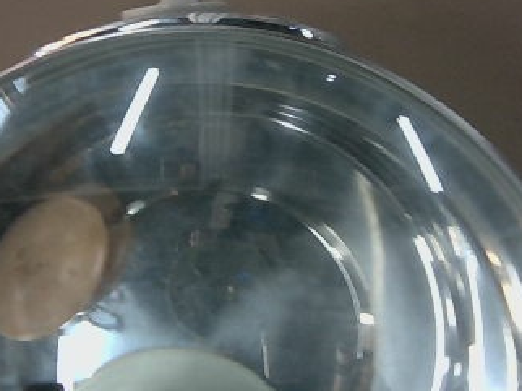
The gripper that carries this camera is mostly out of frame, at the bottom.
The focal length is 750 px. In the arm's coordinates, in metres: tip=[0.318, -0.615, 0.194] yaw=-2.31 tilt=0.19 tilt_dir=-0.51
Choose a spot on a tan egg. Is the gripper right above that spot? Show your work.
Tan egg: pixel (44, 273)
Where the gripper would land: (280, 285)
Offset right in the image ≈ -0.087 m
Offset up in the image ≈ 0.012 m
Image right, in the arm's axes = (cos(yaw), sin(yaw)) = (cos(-2.31), sin(-2.31)) = (-0.674, -0.739)
Image up, in the arm's axes = (-sin(yaw), cos(yaw)) = (0.739, -0.674)
Move = offset right × image right + offset up × image up = -0.087 × (-0.674, -0.739) + 0.012 × (0.739, -0.674) = (0.068, 0.056) m
New position = tip + move = (0.318, -0.615) + (0.068, 0.056) = (0.386, -0.559) m
Distance to move = √(0.068² + 0.056²) = 0.088 m
Lined up (within 0.02 m)? 0.088 ≥ 0.02, so no
